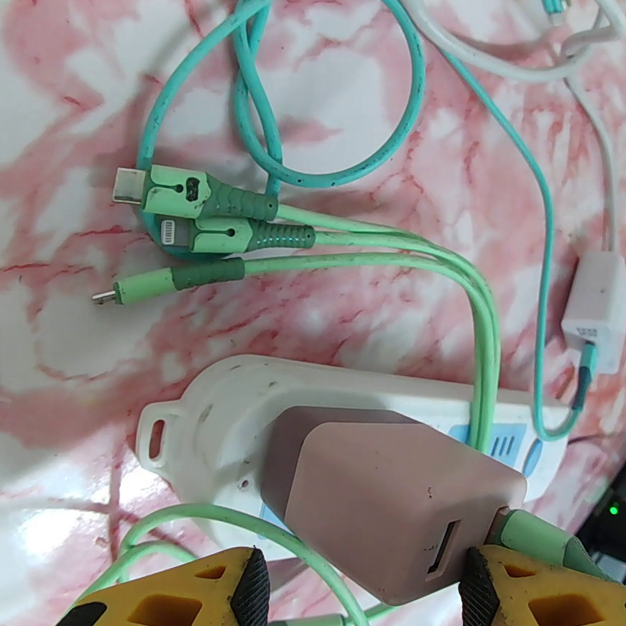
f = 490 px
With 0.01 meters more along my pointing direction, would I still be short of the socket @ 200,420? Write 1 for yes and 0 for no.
1
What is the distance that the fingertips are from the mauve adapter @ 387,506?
Distance is 2.6 centimeters.
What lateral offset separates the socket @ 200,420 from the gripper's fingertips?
3.1 centimeters left, more or less.
